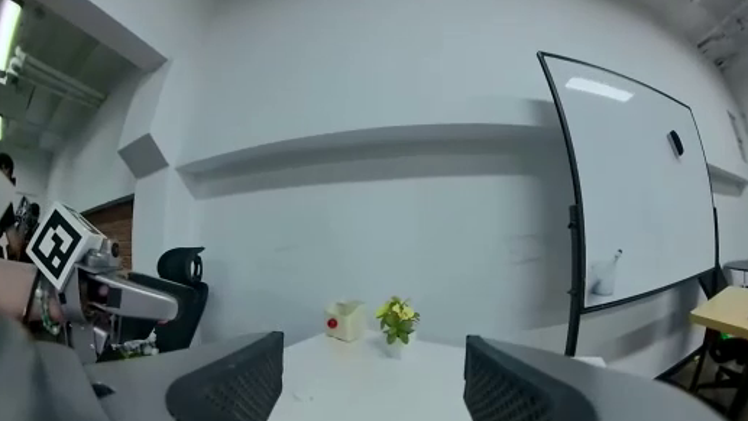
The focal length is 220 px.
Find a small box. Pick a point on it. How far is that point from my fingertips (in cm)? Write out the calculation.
Where the fingertips would meet: at (359, 334), depth ≈ 10.7 cm
Small box: at (346, 323), depth ≈ 65.5 cm
Ahead = object depth − fingertip depth = 65.5 − 10.7 = 54.8 cm
Right of the fingertips ≈ -7.8 cm
Down from the fingertips ≈ 23.4 cm
Distance = √(ahead² + right² + down²) = √(54.8² + (-7.8)² + 23.4²) = 60.1 cm
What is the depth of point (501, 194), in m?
0.887
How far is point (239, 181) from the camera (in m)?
1.076
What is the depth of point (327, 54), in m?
0.907
